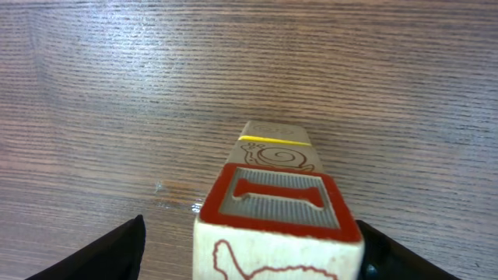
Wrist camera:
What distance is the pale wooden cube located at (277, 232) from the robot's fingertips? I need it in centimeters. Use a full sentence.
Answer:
The pale wooden cube located at (277, 232) sits 5.4 cm from the gripper's fingertips.
